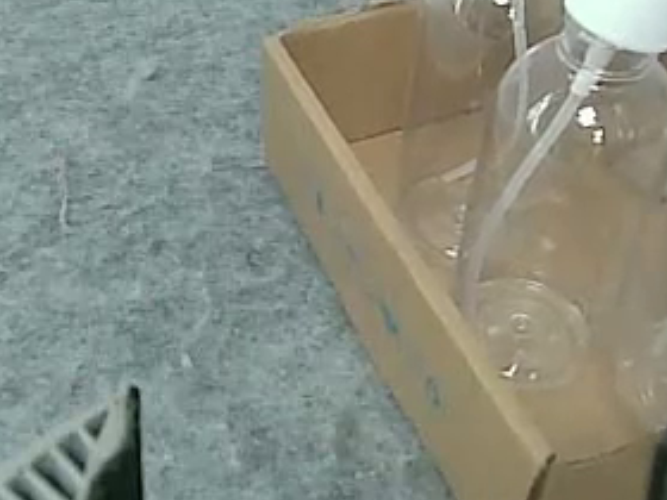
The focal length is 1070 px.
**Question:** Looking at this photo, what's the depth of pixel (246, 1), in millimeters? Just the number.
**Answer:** 433

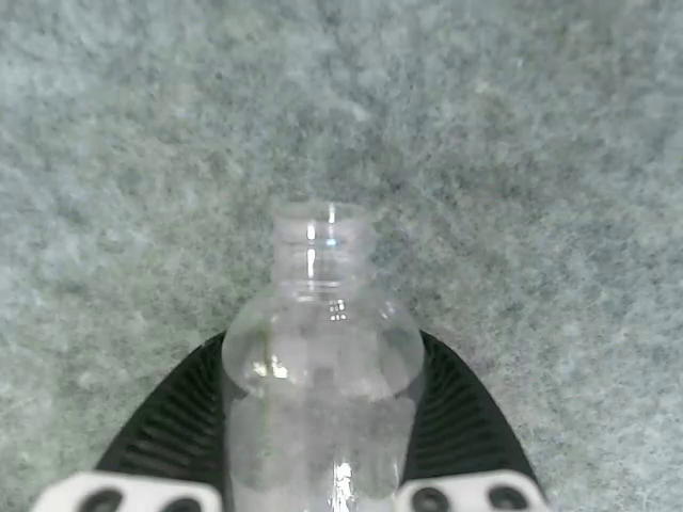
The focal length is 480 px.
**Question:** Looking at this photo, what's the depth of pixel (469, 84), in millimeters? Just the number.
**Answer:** 105

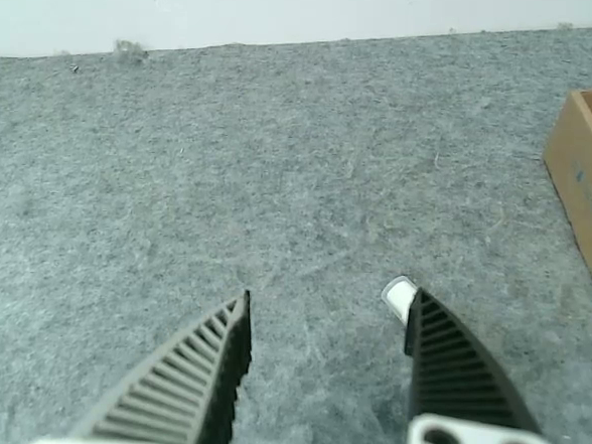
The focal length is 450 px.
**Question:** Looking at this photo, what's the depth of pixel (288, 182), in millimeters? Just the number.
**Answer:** 266

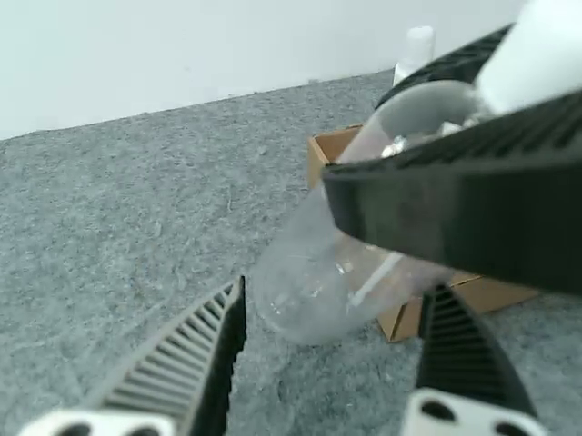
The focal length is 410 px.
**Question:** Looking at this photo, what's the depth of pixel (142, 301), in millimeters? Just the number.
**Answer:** 250

